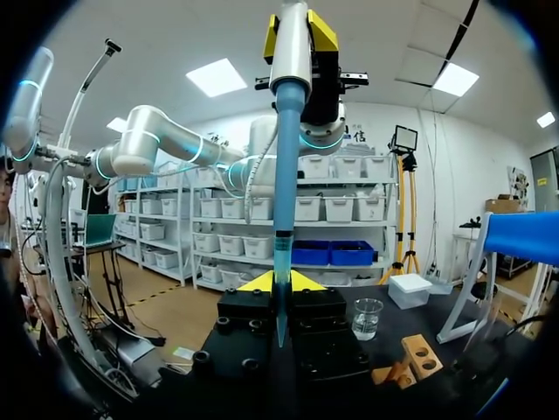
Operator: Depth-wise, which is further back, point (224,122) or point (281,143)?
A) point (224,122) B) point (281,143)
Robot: A
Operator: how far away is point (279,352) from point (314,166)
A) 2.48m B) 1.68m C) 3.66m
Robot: B
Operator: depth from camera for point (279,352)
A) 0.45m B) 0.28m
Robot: B
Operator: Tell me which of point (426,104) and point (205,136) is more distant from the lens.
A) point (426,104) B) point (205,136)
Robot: B
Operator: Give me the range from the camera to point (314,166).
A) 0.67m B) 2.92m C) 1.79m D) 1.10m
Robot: C
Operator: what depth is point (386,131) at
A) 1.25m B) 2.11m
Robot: B
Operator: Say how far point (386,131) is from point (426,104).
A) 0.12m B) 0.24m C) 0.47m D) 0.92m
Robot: D
